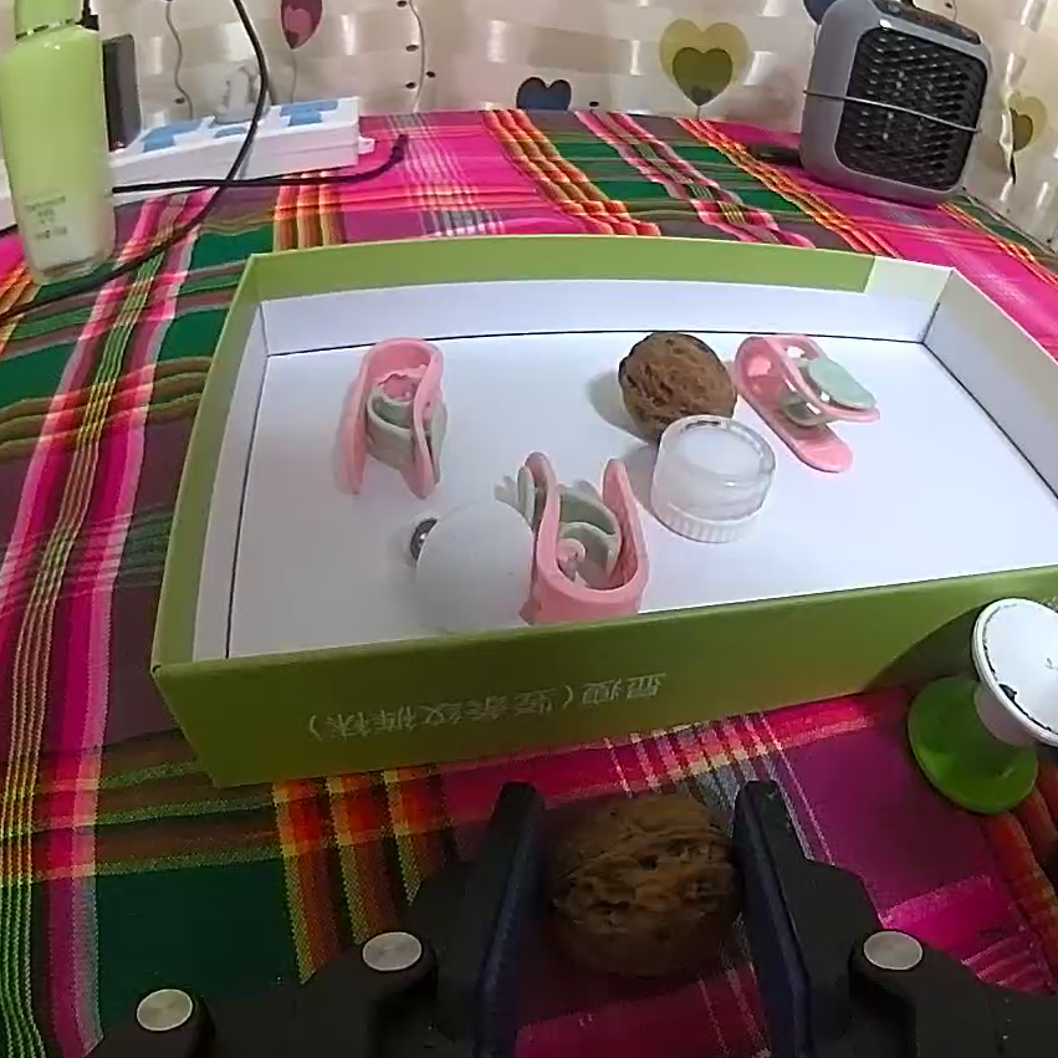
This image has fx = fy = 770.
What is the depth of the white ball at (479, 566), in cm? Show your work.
Real size ≈ 2.1 cm
Endpoints: (417, 566), (530, 566)
Size in the image = 530 - 417 = 113 px
Depth = focal length · real size / size in the image = 770 · 2.1 / 113 = 14.3 cm
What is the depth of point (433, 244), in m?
0.196
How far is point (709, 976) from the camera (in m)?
0.116
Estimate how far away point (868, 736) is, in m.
0.152
